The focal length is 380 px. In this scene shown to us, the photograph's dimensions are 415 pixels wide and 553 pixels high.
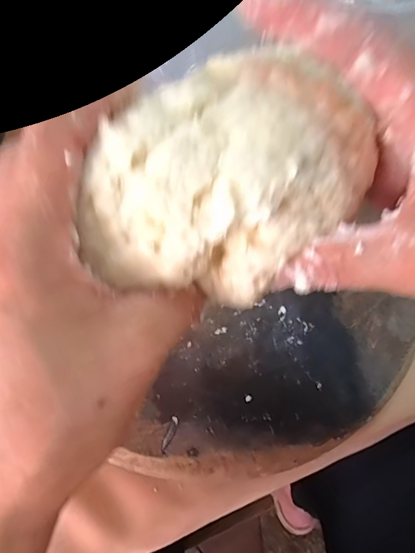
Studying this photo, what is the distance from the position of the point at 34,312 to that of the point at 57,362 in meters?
0.015

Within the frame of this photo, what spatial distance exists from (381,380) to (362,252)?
0.589ft

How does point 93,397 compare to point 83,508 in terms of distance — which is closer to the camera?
point 93,397

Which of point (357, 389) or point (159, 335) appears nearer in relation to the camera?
point (159, 335)

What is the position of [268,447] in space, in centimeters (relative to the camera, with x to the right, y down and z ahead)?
(3.8, 10.7, 24.1)

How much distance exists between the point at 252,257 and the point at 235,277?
11 mm

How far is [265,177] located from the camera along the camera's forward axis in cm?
11.7

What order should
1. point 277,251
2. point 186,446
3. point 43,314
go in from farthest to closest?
point 186,446, point 277,251, point 43,314

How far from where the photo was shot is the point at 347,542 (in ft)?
1.299

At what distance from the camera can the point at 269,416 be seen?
252mm

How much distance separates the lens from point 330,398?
0.852 ft

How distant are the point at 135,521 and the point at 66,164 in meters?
0.237

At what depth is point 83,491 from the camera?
251 mm

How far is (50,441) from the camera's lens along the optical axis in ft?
0.345

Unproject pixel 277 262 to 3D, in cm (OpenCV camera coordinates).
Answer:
(2.4, -0.5, 13.2)

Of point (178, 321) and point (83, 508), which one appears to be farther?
point (83, 508)

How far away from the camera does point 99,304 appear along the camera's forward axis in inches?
4.76

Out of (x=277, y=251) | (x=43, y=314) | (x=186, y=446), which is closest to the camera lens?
(x=43, y=314)

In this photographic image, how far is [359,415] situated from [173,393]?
125 millimetres

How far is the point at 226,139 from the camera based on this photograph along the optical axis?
0.386ft

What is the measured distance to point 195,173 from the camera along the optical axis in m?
0.116

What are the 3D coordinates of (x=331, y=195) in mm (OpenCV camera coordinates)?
(42, -27, 130)

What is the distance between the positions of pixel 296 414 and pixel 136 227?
0.614 feet
